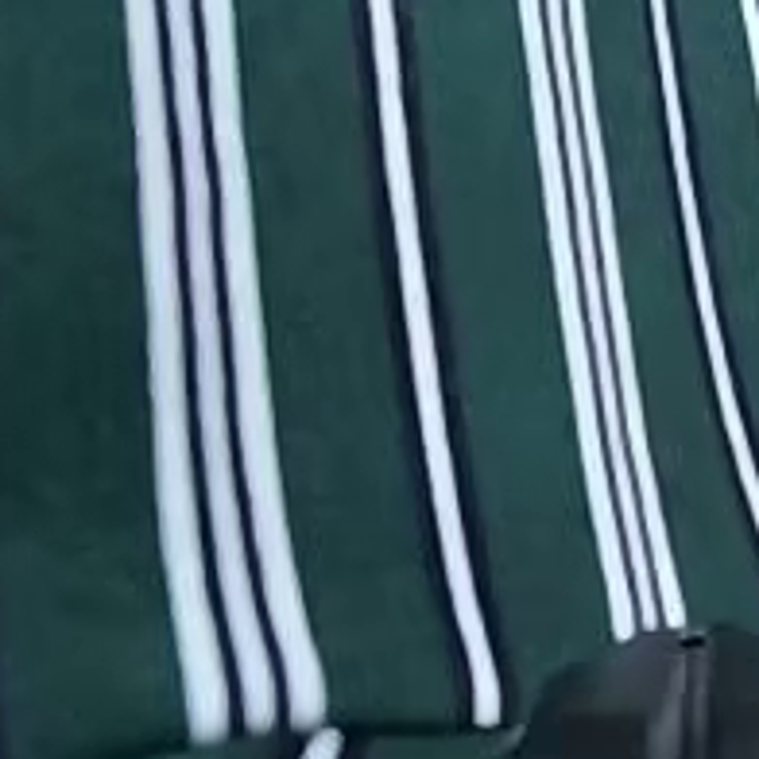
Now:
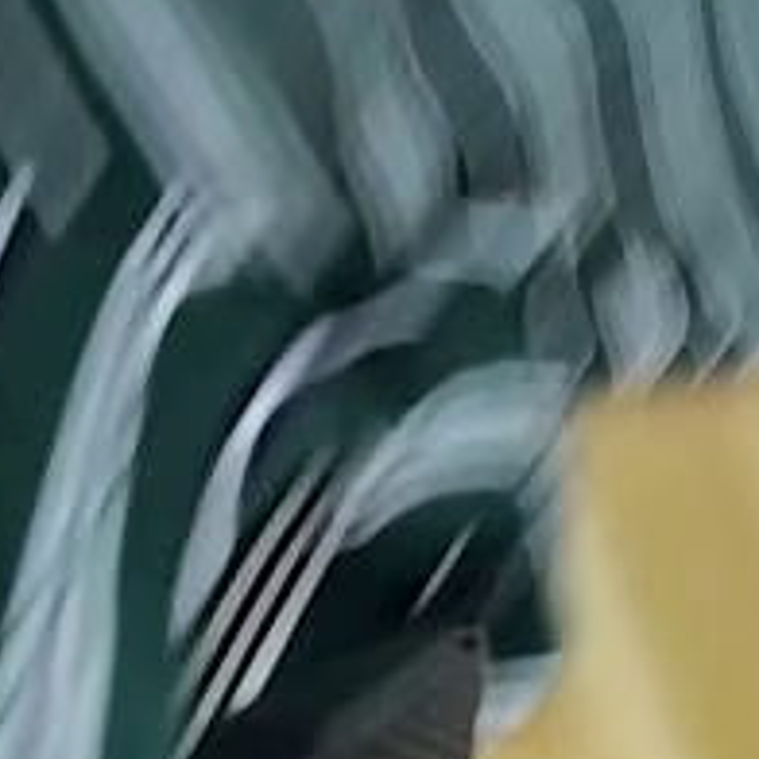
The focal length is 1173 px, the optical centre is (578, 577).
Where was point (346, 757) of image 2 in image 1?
on the gripper
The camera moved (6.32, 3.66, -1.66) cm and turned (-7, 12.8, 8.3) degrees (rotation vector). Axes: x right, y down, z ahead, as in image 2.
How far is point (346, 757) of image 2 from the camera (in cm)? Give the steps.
Same point in image 1: it moves with the camera, so can't triangulate
Estimated depth ≈ 7.3 cm
